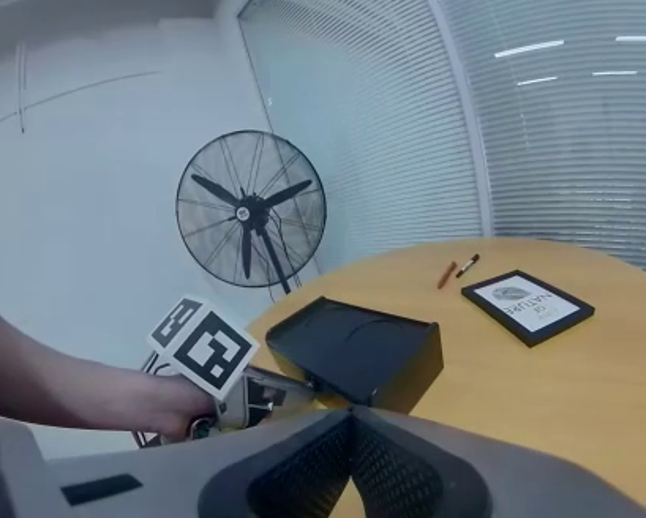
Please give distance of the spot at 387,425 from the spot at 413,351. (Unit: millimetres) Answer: Straight line: 188 mm.
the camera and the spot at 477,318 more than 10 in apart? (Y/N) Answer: Y
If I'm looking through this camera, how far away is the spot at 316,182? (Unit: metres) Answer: It's roughly 1.124 m from the lens.
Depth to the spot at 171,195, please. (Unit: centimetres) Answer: Approximately 127.7 cm.
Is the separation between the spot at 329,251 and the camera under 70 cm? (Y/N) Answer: N
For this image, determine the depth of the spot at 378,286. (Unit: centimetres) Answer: That's 61.9 cm.
